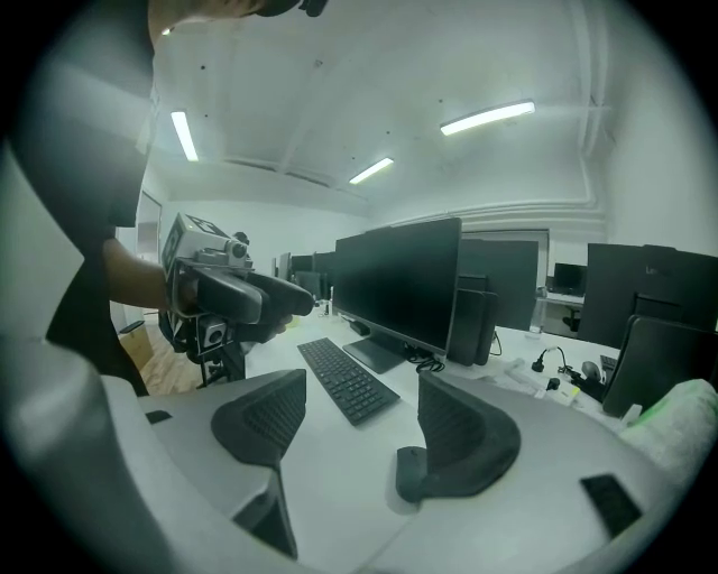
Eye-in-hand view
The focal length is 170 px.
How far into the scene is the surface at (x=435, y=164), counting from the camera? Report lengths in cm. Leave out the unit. 298.3
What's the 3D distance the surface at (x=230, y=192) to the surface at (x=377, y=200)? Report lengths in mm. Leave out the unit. 3788
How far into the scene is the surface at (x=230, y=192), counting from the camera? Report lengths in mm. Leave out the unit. 2824
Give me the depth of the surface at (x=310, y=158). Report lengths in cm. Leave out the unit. 310.3
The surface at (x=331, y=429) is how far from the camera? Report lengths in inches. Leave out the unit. 11.1
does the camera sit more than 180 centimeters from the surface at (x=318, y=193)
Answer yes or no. Yes
